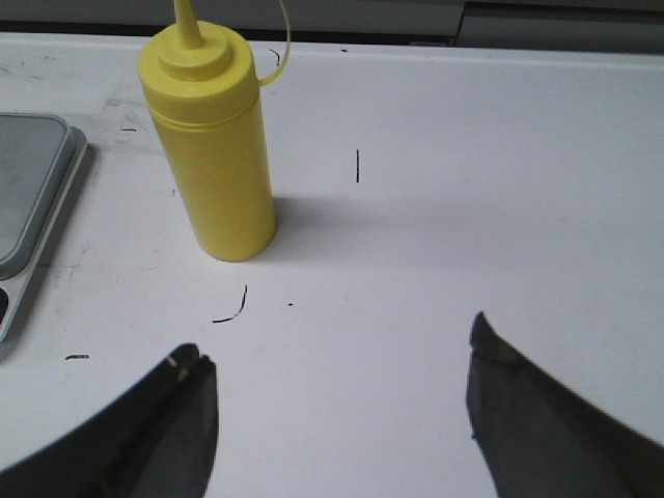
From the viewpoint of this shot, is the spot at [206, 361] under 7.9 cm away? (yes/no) No
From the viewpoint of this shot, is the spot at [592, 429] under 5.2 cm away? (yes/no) No
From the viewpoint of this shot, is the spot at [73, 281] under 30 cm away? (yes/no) No
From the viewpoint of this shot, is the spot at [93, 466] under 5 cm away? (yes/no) No
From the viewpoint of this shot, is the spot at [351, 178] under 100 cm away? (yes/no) Yes
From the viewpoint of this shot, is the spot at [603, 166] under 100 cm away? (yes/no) Yes
